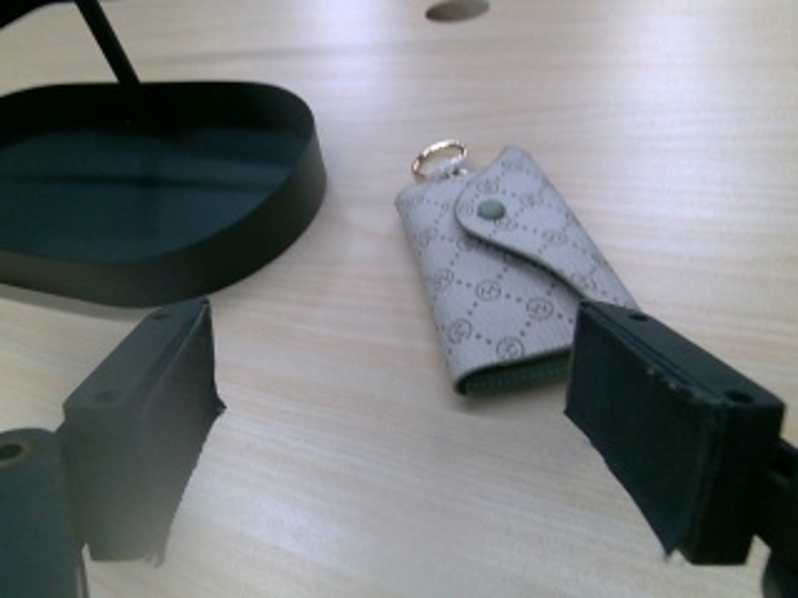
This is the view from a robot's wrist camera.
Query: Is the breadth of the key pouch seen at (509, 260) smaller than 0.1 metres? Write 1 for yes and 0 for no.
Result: 1
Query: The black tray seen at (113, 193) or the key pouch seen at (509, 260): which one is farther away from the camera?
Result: Seen from the camera, of the black tray seen at (113, 193) and the key pouch seen at (509, 260) the further one is the black tray.
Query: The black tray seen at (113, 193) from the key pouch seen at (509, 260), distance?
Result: Straight-line distance, the black tray seen at (113, 193) to the key pouch seen at (509, 260): 234 millimetres.
